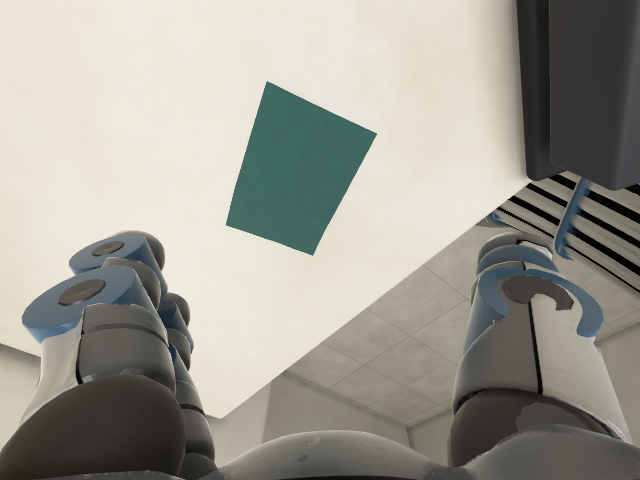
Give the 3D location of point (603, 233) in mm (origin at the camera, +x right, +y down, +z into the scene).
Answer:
(609, -14, 593)

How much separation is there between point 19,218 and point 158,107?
0.290 m

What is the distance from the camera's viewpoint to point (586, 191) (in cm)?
62.7

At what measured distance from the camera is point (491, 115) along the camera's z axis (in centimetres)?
32.0

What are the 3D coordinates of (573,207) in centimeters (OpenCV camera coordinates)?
(59.7, -7.6, 65.0)

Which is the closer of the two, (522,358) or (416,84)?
(522,358)

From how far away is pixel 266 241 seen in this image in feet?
1.376

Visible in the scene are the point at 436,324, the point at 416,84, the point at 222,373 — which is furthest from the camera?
the point at 436,324

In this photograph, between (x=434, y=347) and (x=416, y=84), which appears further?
(x=434, y=347)

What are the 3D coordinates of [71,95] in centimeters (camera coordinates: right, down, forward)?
(-28.1, -16.4, 31.2)

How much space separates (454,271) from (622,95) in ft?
4.330

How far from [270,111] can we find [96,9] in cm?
18.6

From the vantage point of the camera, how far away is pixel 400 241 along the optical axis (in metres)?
0.417

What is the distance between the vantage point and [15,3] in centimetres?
26.9

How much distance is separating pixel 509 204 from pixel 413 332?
3.415ft

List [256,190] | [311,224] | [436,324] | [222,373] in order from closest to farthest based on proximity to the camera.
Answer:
[256,190]
[311,224]
[222,373]
[436,324]

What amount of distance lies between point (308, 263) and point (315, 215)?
0.088 metres

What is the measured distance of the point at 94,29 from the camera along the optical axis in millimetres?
279

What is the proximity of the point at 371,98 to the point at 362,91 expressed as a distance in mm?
13

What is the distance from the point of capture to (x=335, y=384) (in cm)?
198.3

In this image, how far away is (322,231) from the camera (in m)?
0.408

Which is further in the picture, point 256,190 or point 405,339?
point 405,339

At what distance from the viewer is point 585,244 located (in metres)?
0.638
